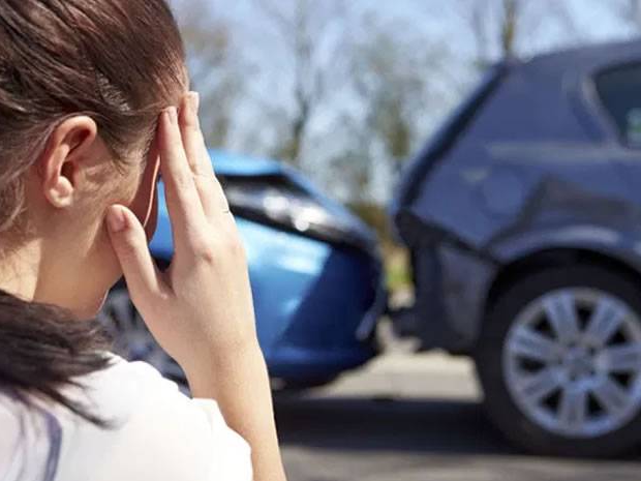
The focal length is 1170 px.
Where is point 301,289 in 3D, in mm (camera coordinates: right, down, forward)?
(-72, 182, 4371)

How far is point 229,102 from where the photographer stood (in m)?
26.0

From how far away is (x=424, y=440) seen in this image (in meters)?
4.61

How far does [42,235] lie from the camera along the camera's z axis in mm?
943

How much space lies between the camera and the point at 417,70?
26.6 meters

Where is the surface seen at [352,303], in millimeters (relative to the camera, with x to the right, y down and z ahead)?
(124, 248, 4586)

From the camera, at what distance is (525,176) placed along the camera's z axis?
4381 millimetres

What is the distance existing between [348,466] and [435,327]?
2.13ft

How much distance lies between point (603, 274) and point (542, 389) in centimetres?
48

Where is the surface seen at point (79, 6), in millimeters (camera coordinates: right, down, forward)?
(-181, -175, 875)

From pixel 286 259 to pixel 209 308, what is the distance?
336 centimetres

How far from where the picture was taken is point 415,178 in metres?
4.55

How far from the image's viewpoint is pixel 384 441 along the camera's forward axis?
4.59 metres

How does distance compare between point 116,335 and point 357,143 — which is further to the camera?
point 357,143

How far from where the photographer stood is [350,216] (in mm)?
4914

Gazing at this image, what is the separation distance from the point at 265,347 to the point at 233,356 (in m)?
3.27

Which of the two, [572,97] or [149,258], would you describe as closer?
[149,258]

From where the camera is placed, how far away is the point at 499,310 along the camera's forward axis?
434 centimetres

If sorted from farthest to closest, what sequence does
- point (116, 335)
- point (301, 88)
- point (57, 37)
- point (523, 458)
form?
point (301, 88), point (523, 458), point (116, 335), point (57, 37)

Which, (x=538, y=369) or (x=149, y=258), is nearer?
(x=149, y=258)

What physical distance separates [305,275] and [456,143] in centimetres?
79

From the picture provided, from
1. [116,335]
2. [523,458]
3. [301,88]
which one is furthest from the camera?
[301,88]

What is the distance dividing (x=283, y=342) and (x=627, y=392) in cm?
126
